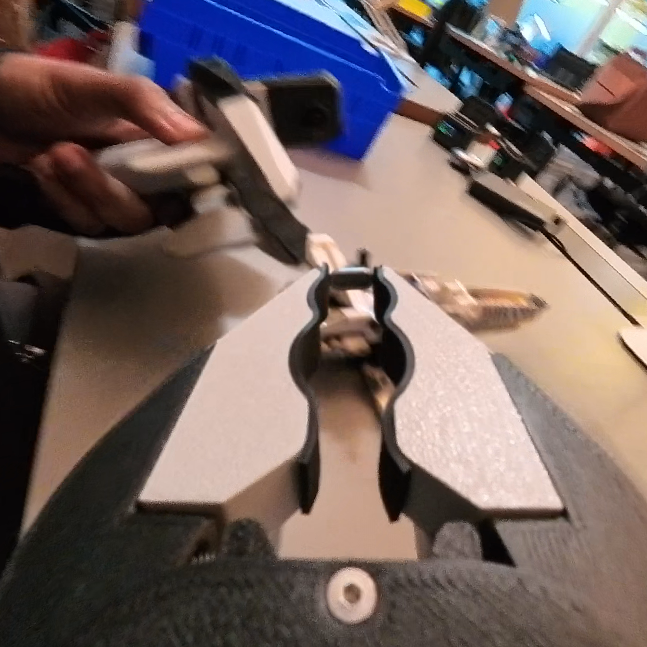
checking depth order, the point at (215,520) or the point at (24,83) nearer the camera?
The point at (215,520).
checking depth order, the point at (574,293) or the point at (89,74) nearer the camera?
The point at (89,74).
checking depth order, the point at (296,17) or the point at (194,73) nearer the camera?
The point at (194,73).
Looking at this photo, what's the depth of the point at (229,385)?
3.4 inches.
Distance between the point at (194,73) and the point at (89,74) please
1.9 inches.
